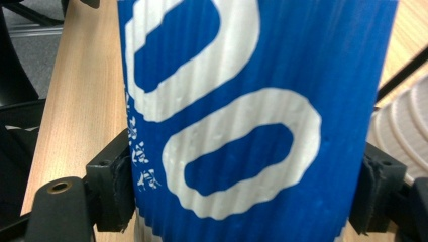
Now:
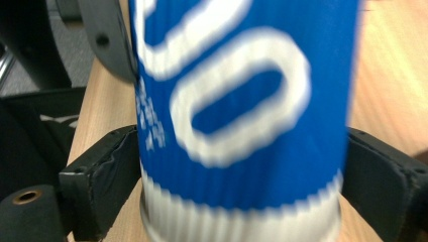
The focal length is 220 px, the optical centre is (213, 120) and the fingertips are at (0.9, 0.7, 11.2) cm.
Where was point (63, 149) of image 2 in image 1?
[28, 153]
